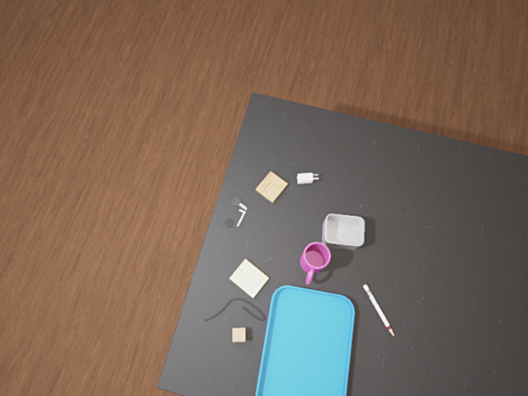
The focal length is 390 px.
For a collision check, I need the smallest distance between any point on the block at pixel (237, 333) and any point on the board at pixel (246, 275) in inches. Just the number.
3.1

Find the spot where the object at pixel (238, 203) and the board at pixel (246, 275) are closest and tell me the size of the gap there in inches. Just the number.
5.7

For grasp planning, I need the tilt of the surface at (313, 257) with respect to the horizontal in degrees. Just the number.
0

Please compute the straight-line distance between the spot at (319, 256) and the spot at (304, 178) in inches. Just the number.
9.0

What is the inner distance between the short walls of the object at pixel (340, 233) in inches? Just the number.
3.9

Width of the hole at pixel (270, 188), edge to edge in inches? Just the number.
1.2

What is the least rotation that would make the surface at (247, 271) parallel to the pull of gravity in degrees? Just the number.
90

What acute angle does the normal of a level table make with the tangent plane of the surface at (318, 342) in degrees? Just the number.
90

